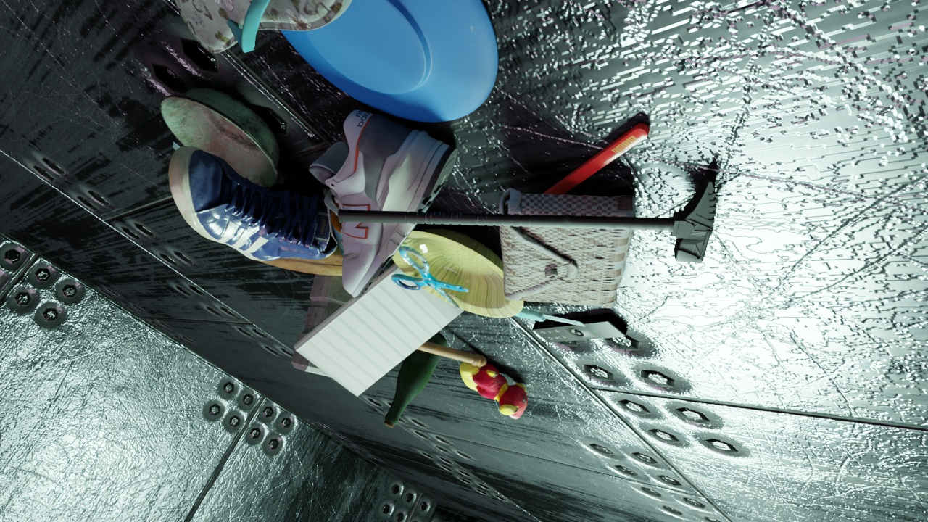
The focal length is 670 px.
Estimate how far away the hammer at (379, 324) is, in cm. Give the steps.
Edges: (295, 350), (462, 310)
Physical span across the line of sight ≈ 27.8 cm
Apparent span = √((462 − 295)² + (350 − 310)²) = 172 px
Depth = focal length × physical span / apparent span = 670 × 27.8 / 172 = 108.3 cm
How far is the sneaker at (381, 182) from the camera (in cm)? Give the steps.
Edges: (450, 145), (344, 289)
Physical span across the line of sight ≈ 18.9 cm
Apparent span = √((450 − 344)² + (289 − 145)²) = 179 px
Depth = focal length × physical span / apparent span = 670 × 18.9 / 179 = 70.7 cm
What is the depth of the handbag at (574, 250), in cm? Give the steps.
Edges: (498, 231), (633, 231)
Physical span across the line of sight ≈ 13.6 cm
Apparent span = 633 − 498 = 135 px
Depth = focal length × physical span / apparent span = 670 × 13.6 / 135 = 67.5 cm
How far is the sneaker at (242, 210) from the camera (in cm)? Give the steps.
Edges: (169, 181), (336, 249)
Physical span across the line of sight ≈ 21.4 cm
Apparent span = √((336 − 169)² + (249 − 181)²) = 180 px
Depth = focal length × physical span / apparent span = 670 × 21.4 / 180 = 79.7 cm
